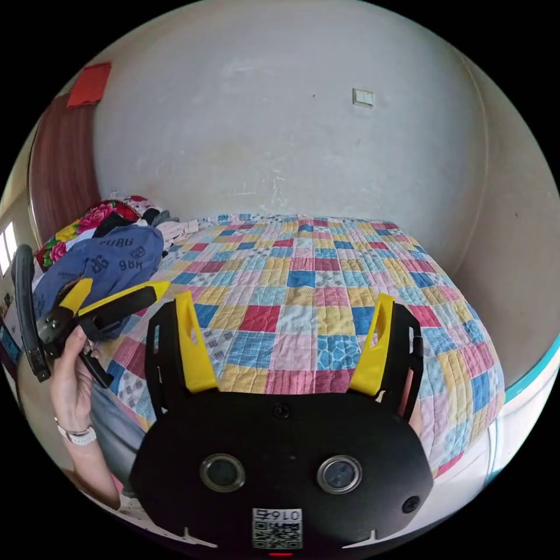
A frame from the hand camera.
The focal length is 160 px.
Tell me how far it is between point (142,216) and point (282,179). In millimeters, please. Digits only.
765
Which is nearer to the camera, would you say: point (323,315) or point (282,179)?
point (323,315)
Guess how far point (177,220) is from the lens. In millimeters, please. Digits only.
760
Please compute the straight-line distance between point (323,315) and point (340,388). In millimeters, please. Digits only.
136
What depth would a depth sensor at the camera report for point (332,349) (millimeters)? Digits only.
234
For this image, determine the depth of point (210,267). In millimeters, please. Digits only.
466
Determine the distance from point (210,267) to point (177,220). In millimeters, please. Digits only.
554
